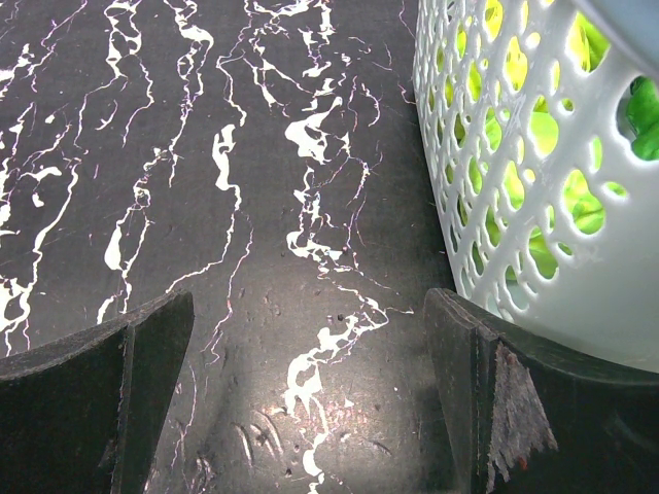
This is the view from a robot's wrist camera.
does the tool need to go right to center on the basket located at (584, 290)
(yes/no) yes
